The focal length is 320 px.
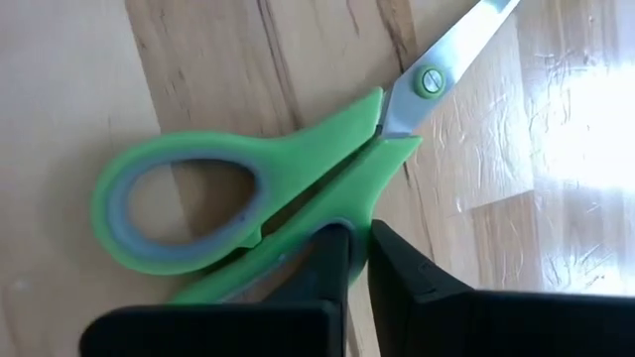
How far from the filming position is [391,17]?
11.0cm

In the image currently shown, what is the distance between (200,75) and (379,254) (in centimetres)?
7.3

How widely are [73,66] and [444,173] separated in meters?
0.125

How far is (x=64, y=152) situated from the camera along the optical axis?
0.292 ft

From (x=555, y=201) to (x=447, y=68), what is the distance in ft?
0.279

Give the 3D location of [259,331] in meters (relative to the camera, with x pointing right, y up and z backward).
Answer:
(-0.007, -0.017, -0.035)

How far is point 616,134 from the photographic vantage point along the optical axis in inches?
5.91

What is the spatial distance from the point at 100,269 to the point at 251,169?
5.3cm

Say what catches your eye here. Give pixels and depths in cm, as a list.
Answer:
- scissors (269, 193): 9.4 cm

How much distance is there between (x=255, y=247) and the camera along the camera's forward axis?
3.81 inches

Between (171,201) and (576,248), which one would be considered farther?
(576,248)

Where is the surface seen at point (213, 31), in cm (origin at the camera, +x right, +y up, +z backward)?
(-3.3, 4.5, -9.6)

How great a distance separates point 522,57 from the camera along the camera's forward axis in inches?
5.09

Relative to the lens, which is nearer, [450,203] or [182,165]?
[182,165]

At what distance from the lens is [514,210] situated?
0.451 ft

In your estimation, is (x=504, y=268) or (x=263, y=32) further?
(x=504, y=268)

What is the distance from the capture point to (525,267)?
0.143m

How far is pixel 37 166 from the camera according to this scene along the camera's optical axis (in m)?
0.087
